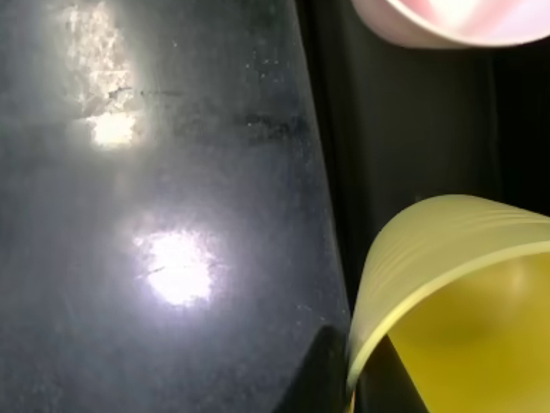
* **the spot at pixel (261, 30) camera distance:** 18.7 cm.
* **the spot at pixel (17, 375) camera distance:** 21.4 cm.
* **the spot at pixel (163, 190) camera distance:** 19.9 cm.
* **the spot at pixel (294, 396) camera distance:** 7.0 cm.
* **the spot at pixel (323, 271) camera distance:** 20.2 cm.
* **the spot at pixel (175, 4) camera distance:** 18.7 cm.
